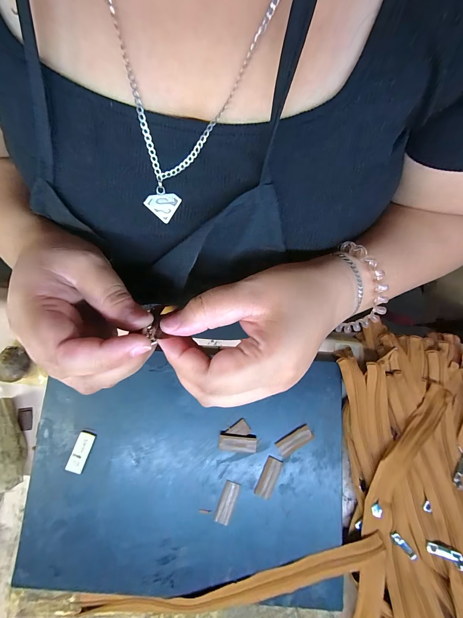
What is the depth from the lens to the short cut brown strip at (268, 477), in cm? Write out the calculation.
Edges: (276, 458), (260, 497)
Real size across the line of sight ≈ 5.4 cm
Apparent size = √((276 - 260)² + (497 - 458)²) = 42 px
Focal length ≈ 260 px
Depth = focal length × real size / apparent size = 260 × 5.4 / 42 = 33.4 cm
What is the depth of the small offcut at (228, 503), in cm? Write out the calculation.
Edges: (234, 481), (219, 524)
Real size across the line of sight ≈ 5.7 cm
Apparent size = √((234 - 219)² + (524 - 481)²) = 46 px
Depth = focal length × real size / apparent size = 260 × 5.7 / 46 = 32.2 cm
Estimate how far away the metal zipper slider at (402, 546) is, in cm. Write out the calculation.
Edges: (391, 533), (416, 559)
Real size across the line of sight ≈ 4.6 cm
Apparent size = √((416 - 391)² + (559 - 533)²) = 36 px
Depth = focal length × real size / apparent size = 260 × 4.6 / 36 = 33.2 cm
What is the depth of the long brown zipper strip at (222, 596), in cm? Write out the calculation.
Edges: (78, 596), (384, 596)
Real size across the line of sight ≈ 37.9 cm
Apparent size = 384 - 78 = 306 px
Depth = focal length × real size / apparent size = 260 × 37.9 / 306 = 32.2 cm
